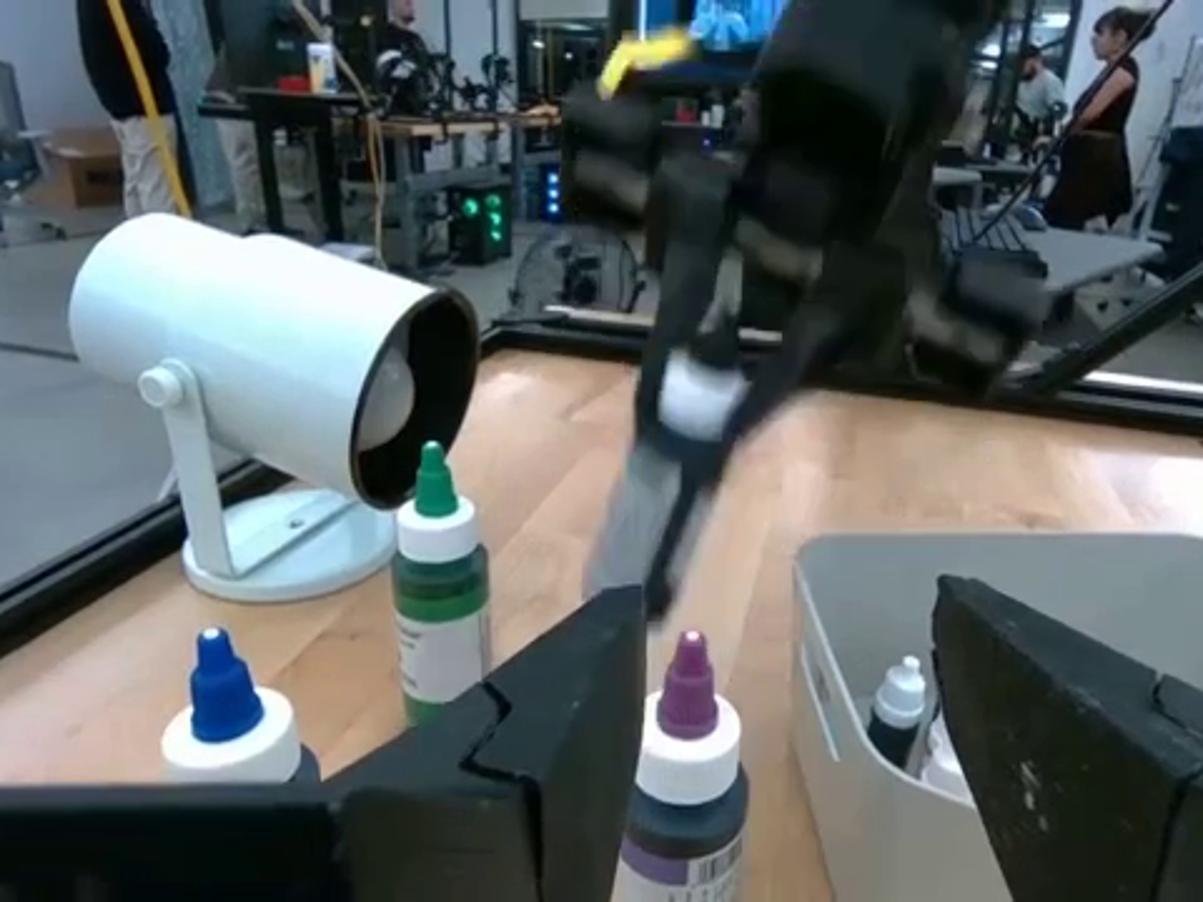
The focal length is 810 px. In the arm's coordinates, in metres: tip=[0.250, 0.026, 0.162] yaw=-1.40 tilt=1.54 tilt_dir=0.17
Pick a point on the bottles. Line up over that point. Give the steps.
Bottles: pixel (434, 590)
Going straight down, the gripper lands: below the picture
Gap right in the picture ≈ -0.099 m
Gap up in the picture ≈ 0.151 m
Picture right, in the arm's axes = (cos(yaw), sin(yaw)) = (cos(-1.40), sin(-1.40)) = (0.170, -0.985)
Picture up, in the arm's axes = (-sin(yaw), cos(yaw)) = (0.985, 0.170)
Move = gap right · picture right + gap up · picture up = -0.099 · (0.170, -0.985) + 0.151 · (0.985, 0.170) = (0.132, 0.123) m
Target = tip + move = (0.250, 0.026) + (0.132, 0.123) = (0.382, 0.149) m
Length of the move = √(0.132² + 0.123²) = 0.180 m
Lined up before the move (within 0.02 m)? 0.180 ≥ 0.02, so no
